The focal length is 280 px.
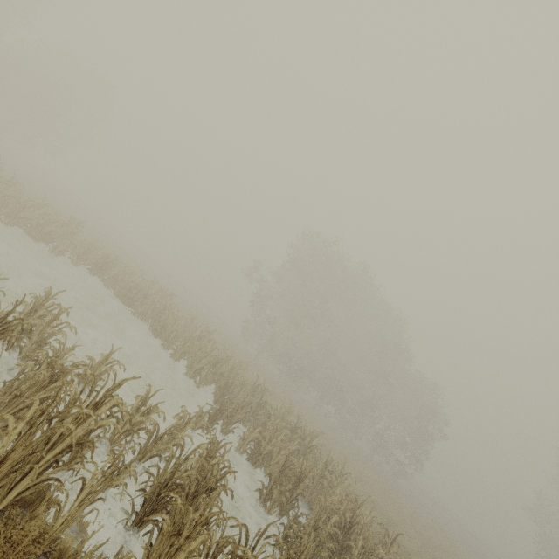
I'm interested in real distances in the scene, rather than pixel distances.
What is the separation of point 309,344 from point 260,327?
292 inches

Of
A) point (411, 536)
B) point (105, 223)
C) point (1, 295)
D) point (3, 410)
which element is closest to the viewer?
point (3, 410)

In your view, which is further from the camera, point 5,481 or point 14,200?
point 14,200

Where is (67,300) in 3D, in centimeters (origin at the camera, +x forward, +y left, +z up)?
(1253, 950, -92)

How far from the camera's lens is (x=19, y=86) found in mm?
31625

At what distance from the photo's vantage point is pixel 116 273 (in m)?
16.7

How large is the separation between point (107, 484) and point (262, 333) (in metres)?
25.4

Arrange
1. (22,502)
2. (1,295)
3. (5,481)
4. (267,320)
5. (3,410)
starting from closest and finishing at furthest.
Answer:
1. (5,481)
2. (22,502)
3. (3,410)
4. (1,295)
5. (267,320)

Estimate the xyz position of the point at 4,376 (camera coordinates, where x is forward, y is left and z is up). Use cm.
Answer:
(622, 612, -217)

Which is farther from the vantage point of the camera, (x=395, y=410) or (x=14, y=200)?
(x=395, y=410)

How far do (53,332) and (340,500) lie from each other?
410 inches

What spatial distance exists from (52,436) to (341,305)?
29823mm

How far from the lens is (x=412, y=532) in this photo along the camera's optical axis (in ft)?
53.9

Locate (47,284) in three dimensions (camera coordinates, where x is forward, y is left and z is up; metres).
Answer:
(12.42, 10.31, -0.21)

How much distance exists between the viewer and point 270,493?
8.39m

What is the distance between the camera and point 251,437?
10.3 m

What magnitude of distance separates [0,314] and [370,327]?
31.9m

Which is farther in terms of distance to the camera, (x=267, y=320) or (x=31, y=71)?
(x=31, y=71)

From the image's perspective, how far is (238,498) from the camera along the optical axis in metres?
8.44

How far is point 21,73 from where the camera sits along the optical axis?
3070 cm

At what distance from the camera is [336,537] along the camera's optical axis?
25.8ft
